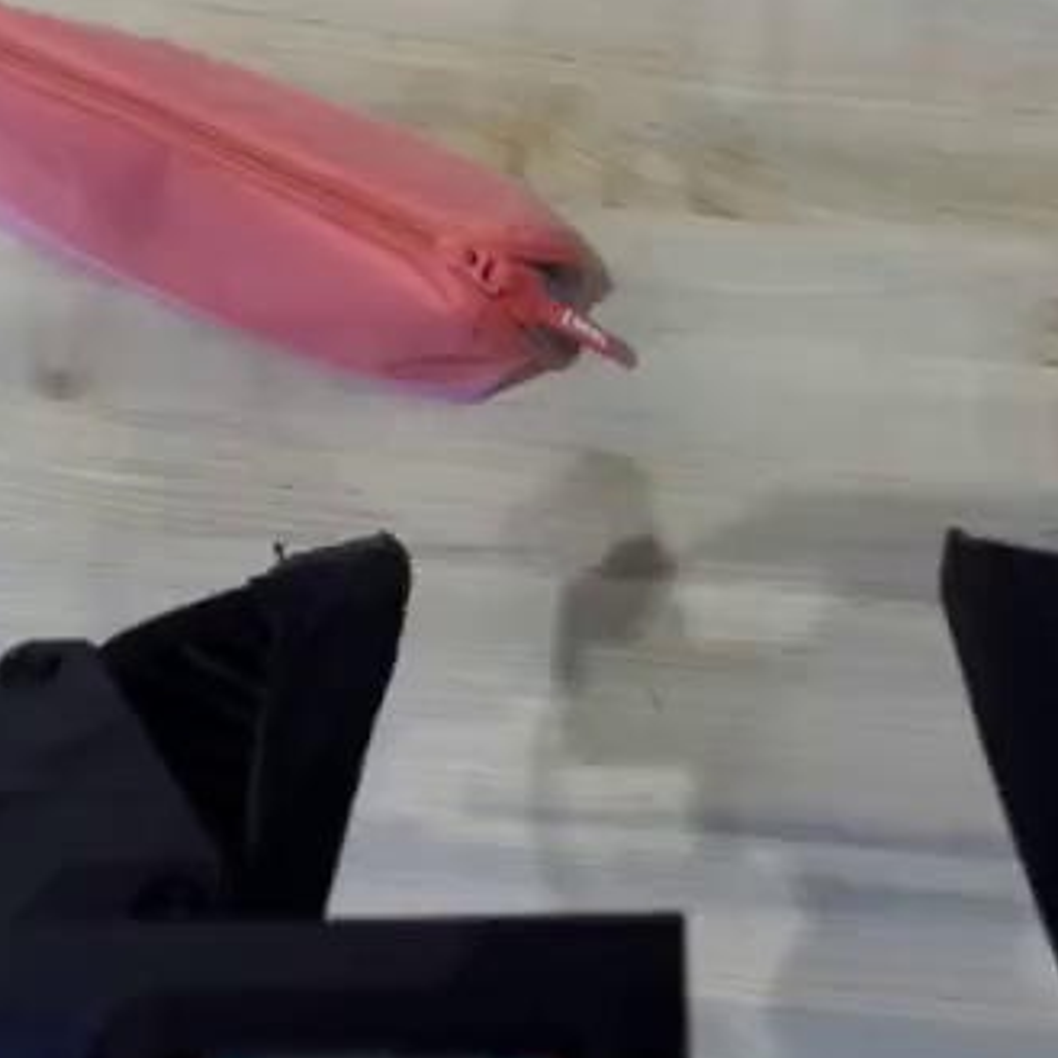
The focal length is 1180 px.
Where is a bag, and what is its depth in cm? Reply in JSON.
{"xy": [220, 204], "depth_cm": 35.6}
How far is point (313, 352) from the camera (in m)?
0.400
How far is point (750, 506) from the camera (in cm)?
43.2
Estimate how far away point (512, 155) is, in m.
0.443
